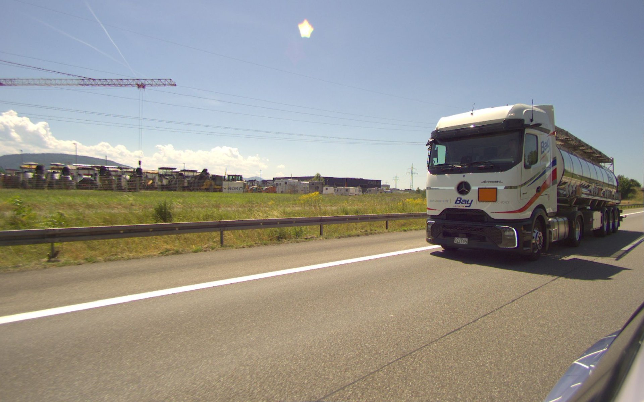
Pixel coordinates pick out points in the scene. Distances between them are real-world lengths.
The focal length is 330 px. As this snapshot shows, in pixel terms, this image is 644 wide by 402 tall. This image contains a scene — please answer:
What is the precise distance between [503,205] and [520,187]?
1.71 feet

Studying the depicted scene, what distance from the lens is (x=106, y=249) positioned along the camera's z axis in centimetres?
1000

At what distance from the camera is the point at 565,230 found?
9.67 meters

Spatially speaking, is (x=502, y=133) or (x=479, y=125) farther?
(x=502, y=133)

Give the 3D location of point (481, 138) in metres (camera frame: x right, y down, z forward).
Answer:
(4.84, -1.68, 9.83)

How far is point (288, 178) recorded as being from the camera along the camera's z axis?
205 feet

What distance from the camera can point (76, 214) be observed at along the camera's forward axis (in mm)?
11091

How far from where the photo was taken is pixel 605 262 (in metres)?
7.61

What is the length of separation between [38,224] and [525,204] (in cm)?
1209

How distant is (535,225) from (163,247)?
1042 centimetres

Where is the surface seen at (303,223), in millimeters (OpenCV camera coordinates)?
(-511, 912, 11893)

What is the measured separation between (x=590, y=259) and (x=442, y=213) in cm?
355

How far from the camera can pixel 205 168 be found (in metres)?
51.1

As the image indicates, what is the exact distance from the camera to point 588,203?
1290 cm

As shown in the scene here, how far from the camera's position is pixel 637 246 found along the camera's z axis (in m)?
10.1

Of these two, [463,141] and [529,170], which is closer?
[529,170]

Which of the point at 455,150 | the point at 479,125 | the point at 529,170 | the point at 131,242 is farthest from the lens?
the point at 131,242

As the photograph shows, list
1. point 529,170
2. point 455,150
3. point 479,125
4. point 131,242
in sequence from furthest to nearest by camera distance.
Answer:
point 131,242 → point 455,150 → point 479,125 → point 529,170

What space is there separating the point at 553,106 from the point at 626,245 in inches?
205

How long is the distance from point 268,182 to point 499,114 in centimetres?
4914

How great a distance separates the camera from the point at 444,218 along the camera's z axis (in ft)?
28.6

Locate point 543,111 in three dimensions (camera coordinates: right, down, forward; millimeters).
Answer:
(5540, -2035, 8182)

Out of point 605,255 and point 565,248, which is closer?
point 605,255
